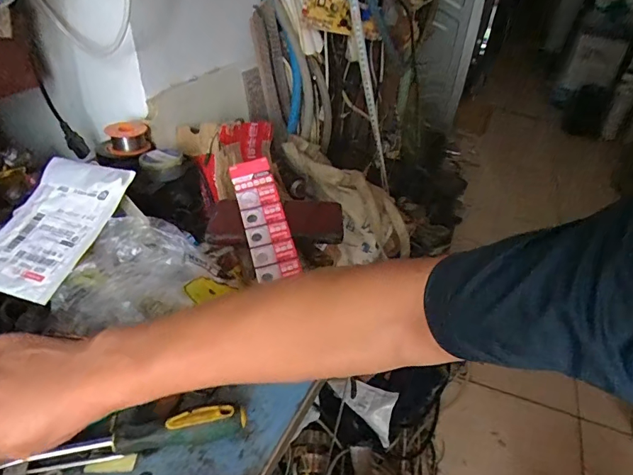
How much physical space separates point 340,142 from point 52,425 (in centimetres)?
96.9

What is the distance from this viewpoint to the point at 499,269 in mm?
265

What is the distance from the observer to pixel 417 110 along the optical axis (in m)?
1.483

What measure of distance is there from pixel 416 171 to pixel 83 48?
0.946 m

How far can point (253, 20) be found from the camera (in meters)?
0.771

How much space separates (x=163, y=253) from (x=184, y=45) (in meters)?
0.423

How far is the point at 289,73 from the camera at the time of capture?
0.889m

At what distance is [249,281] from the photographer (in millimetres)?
494

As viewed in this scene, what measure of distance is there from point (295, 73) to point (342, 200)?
1.025ft

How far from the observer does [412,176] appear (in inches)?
53.48

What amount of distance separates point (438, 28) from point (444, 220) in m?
0.778

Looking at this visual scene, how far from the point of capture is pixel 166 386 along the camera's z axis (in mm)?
341

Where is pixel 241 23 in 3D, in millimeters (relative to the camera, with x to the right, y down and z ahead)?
(-128, -369, 766)

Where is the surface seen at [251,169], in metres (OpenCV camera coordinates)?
(-0.082, -0.088, 0.570)

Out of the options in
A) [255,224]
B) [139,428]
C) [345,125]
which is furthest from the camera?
[345,125]

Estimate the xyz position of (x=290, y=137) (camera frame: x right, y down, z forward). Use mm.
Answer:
(-50, -194, 858)

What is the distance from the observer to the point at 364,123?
3.606 feet

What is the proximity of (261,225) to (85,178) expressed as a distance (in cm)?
20.3

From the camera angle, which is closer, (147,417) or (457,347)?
(457,347)

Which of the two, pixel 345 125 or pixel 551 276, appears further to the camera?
pixel 345 125

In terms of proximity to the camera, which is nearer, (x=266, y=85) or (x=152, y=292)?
(x=152, y=292)

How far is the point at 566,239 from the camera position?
9.66 inches

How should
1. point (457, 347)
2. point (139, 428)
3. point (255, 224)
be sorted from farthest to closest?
1. point (255, 224)
2. point (139, 428)
3. point (457, 347)
